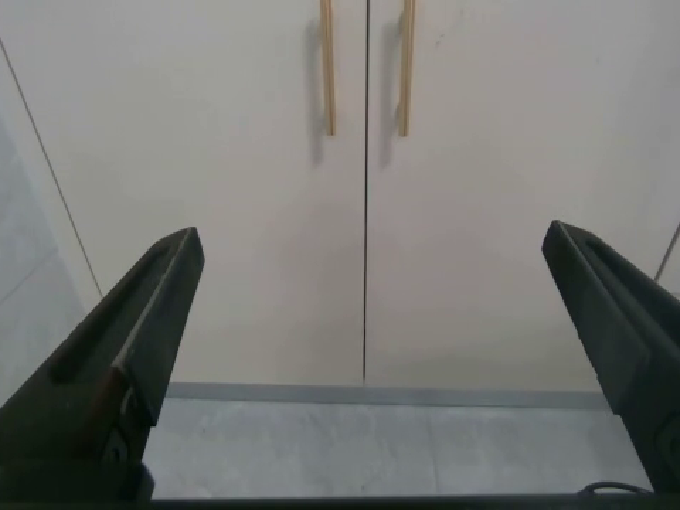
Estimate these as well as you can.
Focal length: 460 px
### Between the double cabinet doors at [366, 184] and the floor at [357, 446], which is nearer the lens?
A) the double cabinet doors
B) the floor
A) the double cabinet doors

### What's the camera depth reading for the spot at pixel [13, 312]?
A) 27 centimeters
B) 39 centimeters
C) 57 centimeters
C) 57 centimeters

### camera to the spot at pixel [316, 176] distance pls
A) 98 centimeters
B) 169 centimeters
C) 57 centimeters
C) 57 centimeters

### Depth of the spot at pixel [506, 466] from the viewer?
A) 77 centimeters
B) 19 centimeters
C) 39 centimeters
A) 77 centimeters

